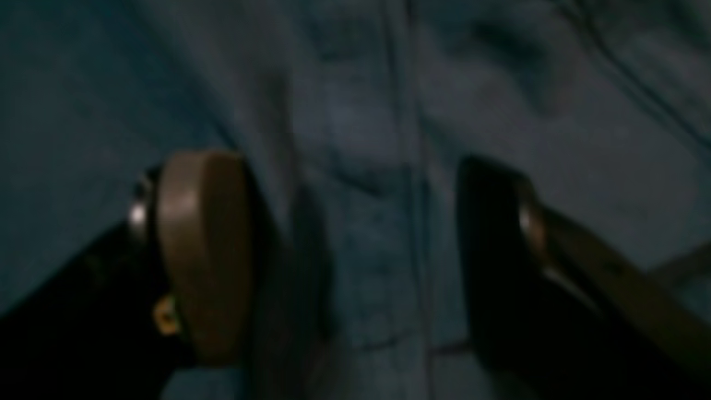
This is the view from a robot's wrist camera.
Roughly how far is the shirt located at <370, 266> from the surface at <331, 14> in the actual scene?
roughly 5.3cm

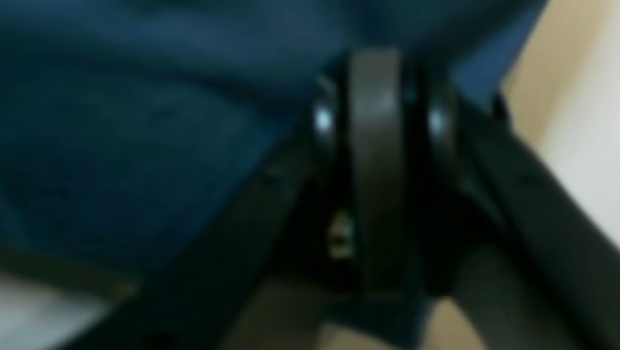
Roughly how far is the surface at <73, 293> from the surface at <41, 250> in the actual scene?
roughly 1.8cm

